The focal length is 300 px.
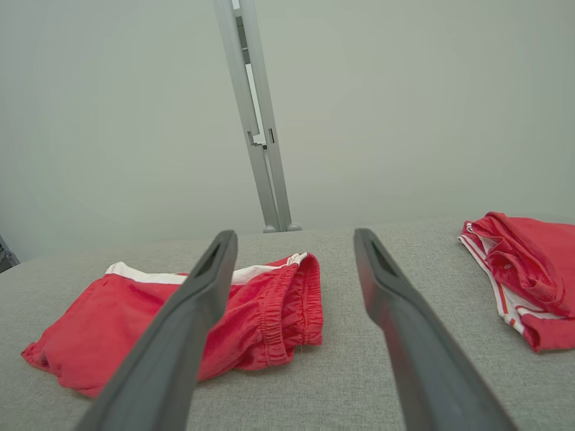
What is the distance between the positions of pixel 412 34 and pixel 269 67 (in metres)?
0.300

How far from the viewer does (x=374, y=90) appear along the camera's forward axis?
25.33 inches

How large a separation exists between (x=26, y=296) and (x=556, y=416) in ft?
2.097

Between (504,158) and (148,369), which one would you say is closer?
(148,369)

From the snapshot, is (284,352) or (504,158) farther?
(504,158)

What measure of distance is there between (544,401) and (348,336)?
147mm

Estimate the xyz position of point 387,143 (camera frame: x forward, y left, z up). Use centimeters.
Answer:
(68.7, -23.0, 16.5)

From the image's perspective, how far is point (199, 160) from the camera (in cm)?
77.5

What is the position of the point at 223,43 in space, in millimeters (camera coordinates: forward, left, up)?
(647, 140, 378)

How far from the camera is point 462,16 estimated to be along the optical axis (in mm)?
567

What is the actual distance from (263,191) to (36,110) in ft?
2.160

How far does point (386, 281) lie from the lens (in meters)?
0.083

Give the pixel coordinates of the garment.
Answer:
(112,318)

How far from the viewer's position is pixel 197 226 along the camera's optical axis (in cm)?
86.8

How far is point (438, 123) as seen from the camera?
653 millimetres

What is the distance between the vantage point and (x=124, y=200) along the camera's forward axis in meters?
0.865

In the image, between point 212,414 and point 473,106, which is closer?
point 212,414

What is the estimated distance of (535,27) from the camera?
55.7 centimetres

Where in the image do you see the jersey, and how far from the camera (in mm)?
(572,275), 276 mm
